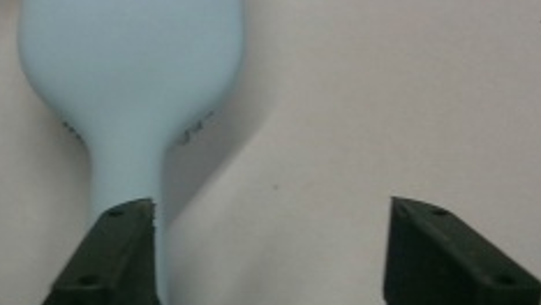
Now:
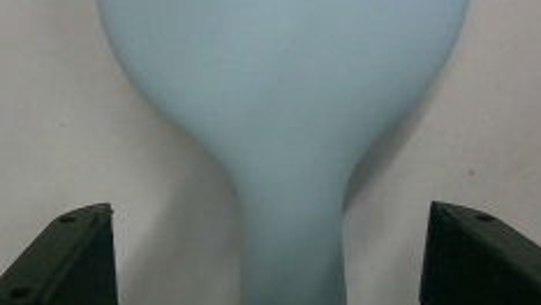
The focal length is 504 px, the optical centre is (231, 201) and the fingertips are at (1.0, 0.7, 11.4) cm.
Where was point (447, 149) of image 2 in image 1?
[253, 169]
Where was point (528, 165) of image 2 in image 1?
[316, 184]
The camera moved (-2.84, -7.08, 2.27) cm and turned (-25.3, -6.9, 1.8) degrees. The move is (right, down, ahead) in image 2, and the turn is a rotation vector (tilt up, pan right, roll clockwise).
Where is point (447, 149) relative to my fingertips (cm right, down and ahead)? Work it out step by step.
Match in image 1: (253, 169)
Lens distortion: small
With the camera's turn undone = (253, 169) rotated by (25.3, 6.9, -1.8) degrees = (318, -82)
Shift in y = -82 - 149 = -231 px
Pixels from centre = -82 - 201 = -283 px
Depth = (focal length * move down - pixels from centre * move ahead) / shift = (504 * (-7.08) - (-283) * 2.27) / (-231) = (-3568.32 - (-642.41)) / (-231) = -2925.91 / (-231) = 12.7 cm
Right of the camera = (x - centre x) * depth / focal length = (447 - 231) * 12.7 / 504 = 5.4 cm
Down from the camera = (y - centre y) * depth / focal length = (149 - 201) * 12.7 / 504 = -1.3 cm
Offset = (right, down, depth) - fingertips = (5.4, -1.3, 12.7) - (1.0, 0.7, 11.4) = (4.4, -2.0, 1.3) cm
Would closing now pinch that exact spot? no
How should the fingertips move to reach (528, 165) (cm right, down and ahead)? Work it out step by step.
Match in image 1: (316, 184)
Lens distortion: small
With the camera's turn undone = (316, 184) rotated by (25.3, 6.9, -1.8) degrees = (392, -68)
Shift in y = -68 - 165 = -233 px
Pixels from centre = -68 - 201 = -269 px
Depth = (focal length * move down - pixels from centre * move ahead) / shift = (504 * (-7.08) - (-269) * 2.27) / (-233) = (-3568.32 - (-610.63)) / (-233) = -2957.69 / (-233) = 12.7 cm
Right of the camera = (x - centre x) * depth / focal length = (528 - 231) * 12.7 / 504 = 7.5 cm
Down from the camera = (y - centre y) * depth / focal length = (165 - 201) * 12.7 / 504 = -0.9 cm
Offset = (right, down, depth) - fingertips = (7.5, -0.9, 12.7) - (1.0, 0.7, 11.4) = (6.5, -1.6, 1.3) cm
Would closing now pinch that exact spot? no
